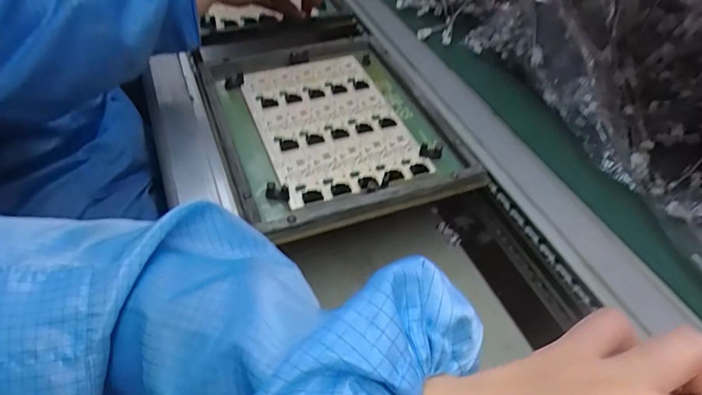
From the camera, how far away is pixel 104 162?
63.6 cm

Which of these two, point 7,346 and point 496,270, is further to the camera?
point 496,270

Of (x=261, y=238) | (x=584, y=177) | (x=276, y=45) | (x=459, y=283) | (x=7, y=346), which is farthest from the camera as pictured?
(x=276, y=45)

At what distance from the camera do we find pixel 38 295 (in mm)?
215

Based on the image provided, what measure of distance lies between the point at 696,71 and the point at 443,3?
28.0 cm

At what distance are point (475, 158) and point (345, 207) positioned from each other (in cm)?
13.1

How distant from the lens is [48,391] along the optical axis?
204mm

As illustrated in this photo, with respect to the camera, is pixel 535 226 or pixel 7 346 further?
pixel 535 226

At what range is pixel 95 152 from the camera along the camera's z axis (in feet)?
2.070

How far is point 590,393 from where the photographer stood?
0.166m

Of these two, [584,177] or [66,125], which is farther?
[66,125]

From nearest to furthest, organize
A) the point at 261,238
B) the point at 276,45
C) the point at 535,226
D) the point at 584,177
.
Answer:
the point at 261,238 → the point at 535,226 → the point at 584,177 → the point at 276,45

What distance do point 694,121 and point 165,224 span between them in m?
0.450

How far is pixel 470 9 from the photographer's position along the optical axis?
57.5cm

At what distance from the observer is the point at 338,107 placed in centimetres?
46.8

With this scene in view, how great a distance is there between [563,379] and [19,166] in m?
0.570

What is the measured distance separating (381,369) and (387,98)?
356 millimetres

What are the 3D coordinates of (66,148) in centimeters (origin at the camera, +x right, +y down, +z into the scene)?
(-35.4, -6.1, 58.2)

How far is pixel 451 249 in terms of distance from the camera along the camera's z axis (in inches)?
19.14

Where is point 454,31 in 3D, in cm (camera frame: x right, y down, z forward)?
(12.2, -19.6, 55.2)

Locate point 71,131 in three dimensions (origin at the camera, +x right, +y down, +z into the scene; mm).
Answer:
(-349, -83, 586)

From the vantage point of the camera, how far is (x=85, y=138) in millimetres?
613

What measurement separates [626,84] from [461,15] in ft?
0.682
